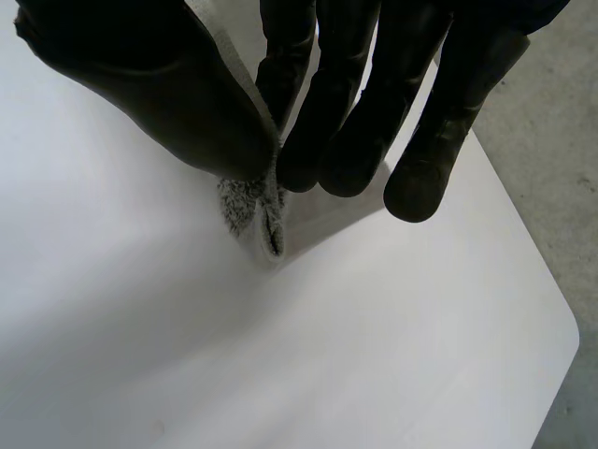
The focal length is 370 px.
Please report the distance between the lens and pixel (586, 187). Use cm.
Answer: 56.8 cm
What depth does the camera see pixel (542, 383) at (cm)?
Answer: 51.0 cm
which is nearer, pixel (508, 154) or pixel (517, 355)
Answer: pixel (517, 355)
For this image, determine the depth of pixel (560, 353). Use cm.
Answer: 55.4 cm
Find the real distance, not the image one, between pixel (514, 293) and pixel (542, 383). Use cm.
Answer: 12.6 cm
In this picture, how far from the camera is pixel (527, 137) (cm)?
Answer: 60.9 cm
Along the viewing direction, how far away is pixel (514, 293) (cm)?
Answer: 54.1 cm
Tell me the distance between pixel (517, 355) and pixel (508, 154). Use cm.
Answer: 33.7 cm
